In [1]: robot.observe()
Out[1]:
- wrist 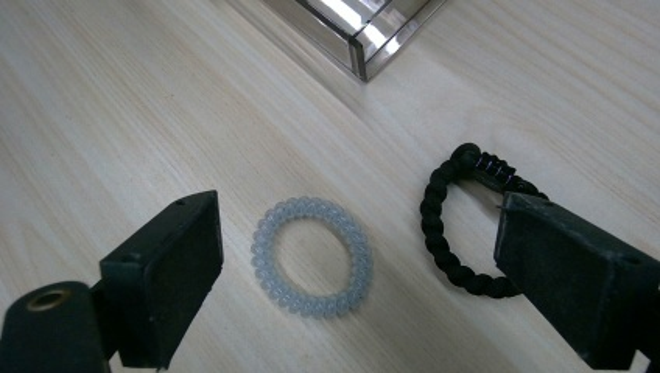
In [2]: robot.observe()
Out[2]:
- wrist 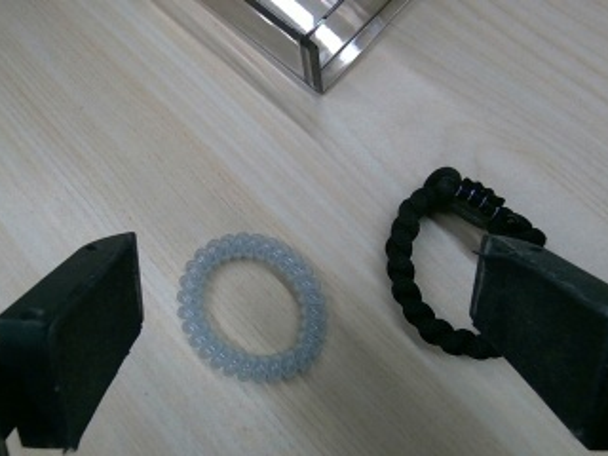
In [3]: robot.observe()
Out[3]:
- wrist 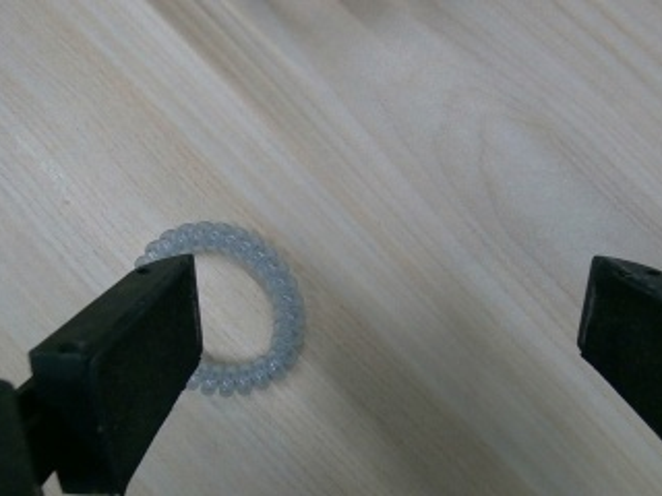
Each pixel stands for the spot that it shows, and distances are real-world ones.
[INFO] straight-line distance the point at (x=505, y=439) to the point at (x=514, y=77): 10.8 centimeters
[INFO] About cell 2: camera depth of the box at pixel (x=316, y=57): 14.1 centimeters
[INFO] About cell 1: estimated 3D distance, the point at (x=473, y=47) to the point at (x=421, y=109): 4.0 centimeters
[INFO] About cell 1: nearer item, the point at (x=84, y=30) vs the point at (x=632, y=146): the point at (x=632, y=146)
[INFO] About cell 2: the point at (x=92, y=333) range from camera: 7.1 centimeters
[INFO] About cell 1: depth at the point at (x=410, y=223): 14.4 centimeters
